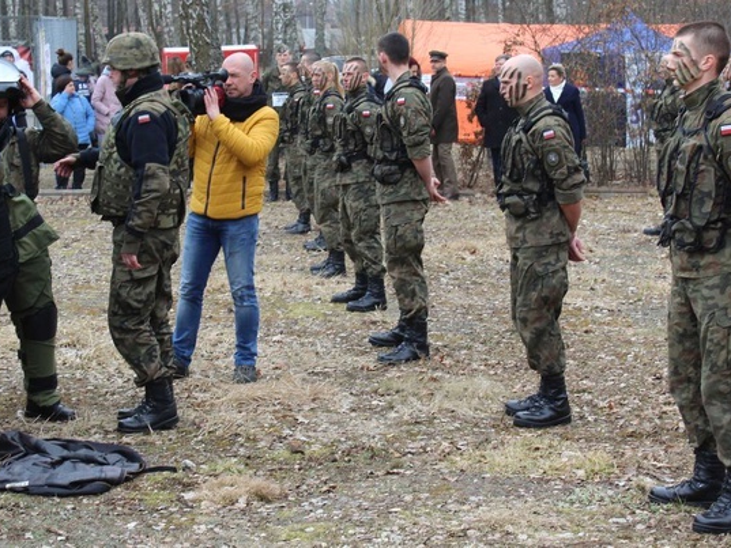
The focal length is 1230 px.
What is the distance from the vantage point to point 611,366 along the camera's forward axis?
28.9ft

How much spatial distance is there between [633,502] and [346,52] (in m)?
23.2

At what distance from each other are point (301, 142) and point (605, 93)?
21.7 feet

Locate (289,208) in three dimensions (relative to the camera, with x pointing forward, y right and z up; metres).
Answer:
(17.48, -1.09, 0.93)

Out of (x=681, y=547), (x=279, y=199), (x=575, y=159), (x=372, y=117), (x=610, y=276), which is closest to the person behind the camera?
(x=681, y=547)

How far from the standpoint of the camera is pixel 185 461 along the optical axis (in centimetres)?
649

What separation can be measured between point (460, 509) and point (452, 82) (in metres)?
13.1

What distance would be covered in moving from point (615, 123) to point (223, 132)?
12.4 m

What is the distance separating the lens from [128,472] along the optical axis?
616 centimetres

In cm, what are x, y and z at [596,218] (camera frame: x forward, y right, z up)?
(1650, 309, 75)

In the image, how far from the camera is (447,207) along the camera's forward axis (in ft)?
57.8

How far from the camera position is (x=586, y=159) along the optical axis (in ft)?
61.3

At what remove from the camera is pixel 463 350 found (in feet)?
30.7

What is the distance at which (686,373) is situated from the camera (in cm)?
547

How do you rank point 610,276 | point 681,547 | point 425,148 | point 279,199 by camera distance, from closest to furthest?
1. point 681,547
2. point 425,148
3. point 610,276
4. point 279,199

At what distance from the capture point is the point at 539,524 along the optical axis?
18.1ft

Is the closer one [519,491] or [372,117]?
[519,491]

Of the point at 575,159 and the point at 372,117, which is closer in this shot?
the point at 575,159

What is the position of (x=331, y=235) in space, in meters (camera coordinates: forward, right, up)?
(12.35, -0.34, 0.38)

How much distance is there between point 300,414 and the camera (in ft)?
24.6

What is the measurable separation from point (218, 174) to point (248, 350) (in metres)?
1.25

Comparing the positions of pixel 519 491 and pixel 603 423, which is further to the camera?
pixel 603 423

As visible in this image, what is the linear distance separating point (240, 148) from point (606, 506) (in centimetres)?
323
